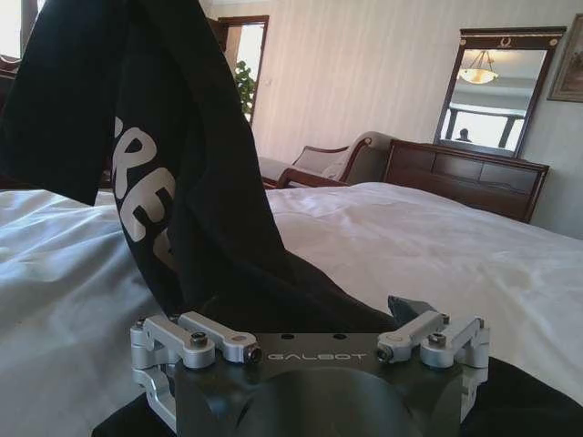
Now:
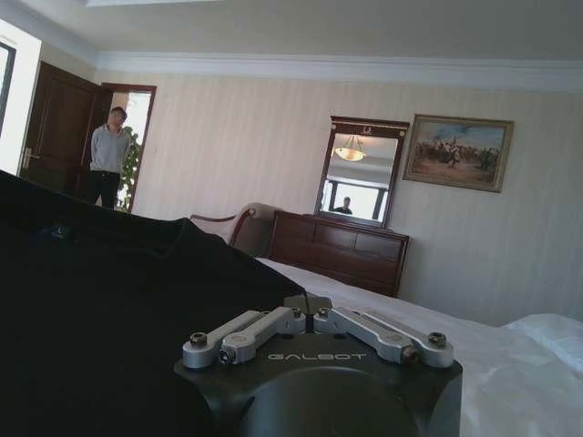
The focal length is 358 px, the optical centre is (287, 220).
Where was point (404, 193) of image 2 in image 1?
[547, 116]
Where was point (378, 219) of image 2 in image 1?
[508, 149]
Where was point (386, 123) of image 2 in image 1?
[533, 31]
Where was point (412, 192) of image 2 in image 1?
[558, 115]
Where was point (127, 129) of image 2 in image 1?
[241, 64]
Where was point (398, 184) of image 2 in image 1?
[540, 106]
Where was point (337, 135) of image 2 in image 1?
[466, 52]
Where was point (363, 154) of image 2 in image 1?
[493, 74]
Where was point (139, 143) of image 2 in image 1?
[253, 77]
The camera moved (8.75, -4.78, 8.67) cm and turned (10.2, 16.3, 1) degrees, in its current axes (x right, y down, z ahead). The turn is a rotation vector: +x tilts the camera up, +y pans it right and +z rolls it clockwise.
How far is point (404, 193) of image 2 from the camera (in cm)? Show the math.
Same point in image 1: (547, 116)
Lens distortion: small
Corrected for the turn = (547, 116) rotated by (-10.2, -16.3, -1) degrees = (409, 189)
Parallax in x = 409 - 404 = 5 px, too small to triangulate
Depth by eye ≈ 325.8 cm
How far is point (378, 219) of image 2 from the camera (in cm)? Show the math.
Same point in image 1: (508, 149)
Lens distortion: small
Corrected for the turn = (508, 149) rotated by (-10.2, -16.3, -1) degrees = (382, 216)
Parallax in x = 382 - 378 = 4 px, too small to triangulate
Depth by eye ≈ 328.5 cm
